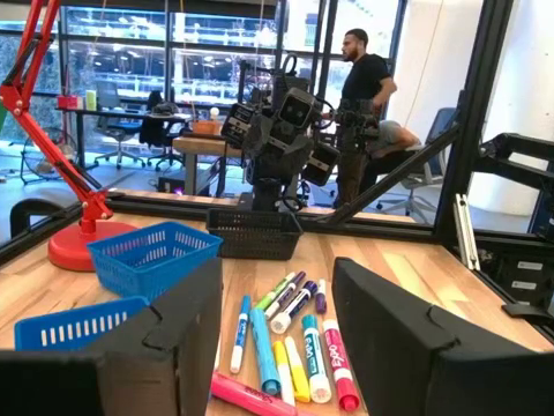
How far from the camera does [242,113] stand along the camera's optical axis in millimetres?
584

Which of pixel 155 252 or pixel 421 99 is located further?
pixel 421 99

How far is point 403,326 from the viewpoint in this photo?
70mm

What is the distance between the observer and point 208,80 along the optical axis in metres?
3.800

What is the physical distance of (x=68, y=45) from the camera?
361.4cm

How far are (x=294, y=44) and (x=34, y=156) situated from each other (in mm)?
2962

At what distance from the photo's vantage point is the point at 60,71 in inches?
144.28

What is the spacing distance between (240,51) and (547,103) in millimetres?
2751

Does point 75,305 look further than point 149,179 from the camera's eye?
No

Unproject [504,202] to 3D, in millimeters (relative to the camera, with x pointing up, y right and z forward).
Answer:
(47, 2147, 3702)

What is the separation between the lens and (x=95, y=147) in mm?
3871

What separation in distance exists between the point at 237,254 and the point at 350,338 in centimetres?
52.0

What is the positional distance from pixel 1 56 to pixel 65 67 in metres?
0.784

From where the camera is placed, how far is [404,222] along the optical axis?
2.748ft

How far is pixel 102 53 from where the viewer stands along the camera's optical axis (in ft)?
12.032

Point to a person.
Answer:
(365, 86)

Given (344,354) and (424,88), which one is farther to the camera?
(424,88)

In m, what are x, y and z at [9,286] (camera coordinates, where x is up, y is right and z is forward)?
(-0.099, -0.340, 0.445)
